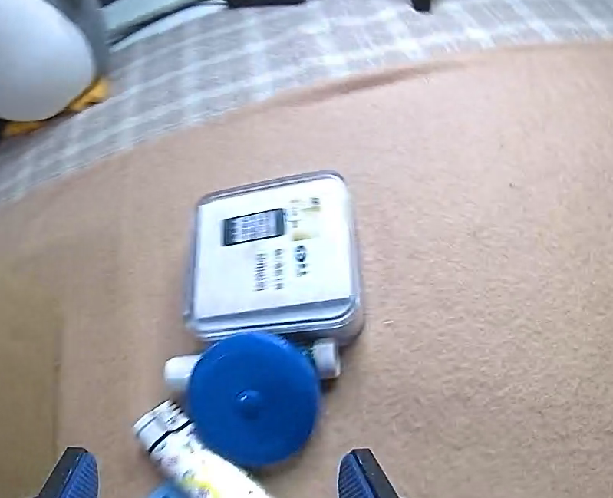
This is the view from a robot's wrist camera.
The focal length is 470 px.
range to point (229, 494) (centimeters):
15.4
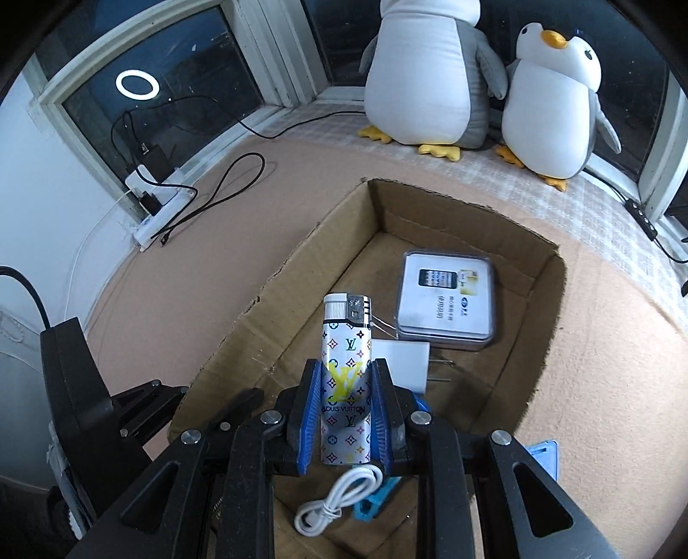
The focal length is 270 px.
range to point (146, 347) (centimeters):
26.1
